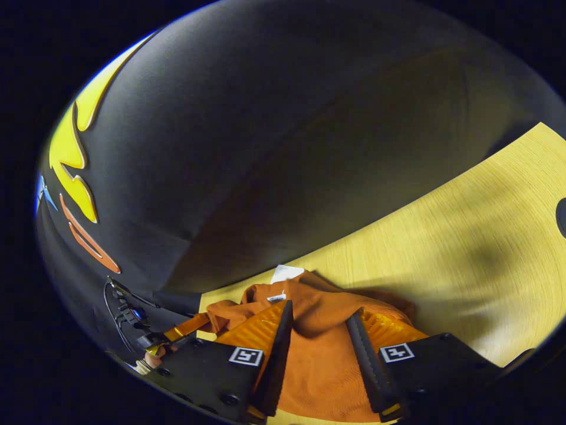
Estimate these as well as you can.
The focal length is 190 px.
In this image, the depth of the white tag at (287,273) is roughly 227 mm.
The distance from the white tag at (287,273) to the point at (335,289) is 77 mm.
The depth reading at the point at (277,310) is 116 mm.
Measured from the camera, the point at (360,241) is 176 mm away.
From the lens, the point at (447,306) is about 79 mm away.
